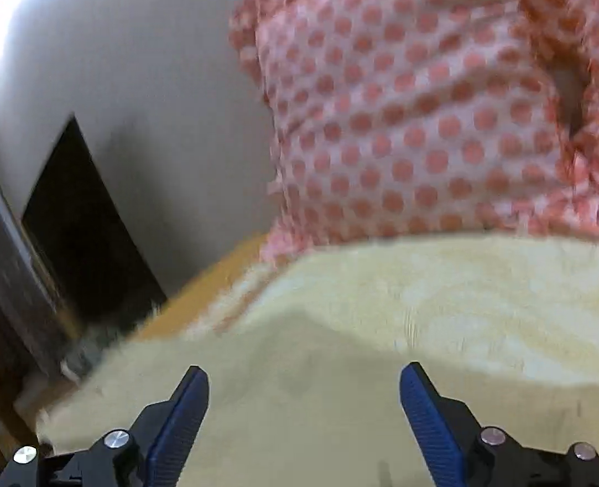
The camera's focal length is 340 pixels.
The depth of point (x=39, y=160) is 140.3 cm.
The distance from the camera to point (x=351, y=152) is 43.7 cm.
Point (x=351, y=152) lies at a distance from point (x=418, y=253) of about 16.0 cm.
Of the two, point (x=240, y=412) and point (x=418, y=253), the one nearest the camera is point (x=240, y=412).
In this image, the depth of point (x=255, y=219) is roughly 78.0 cm.
From the viewpoint of this photo, point (x=76, y=169) is 80.0 cm away.
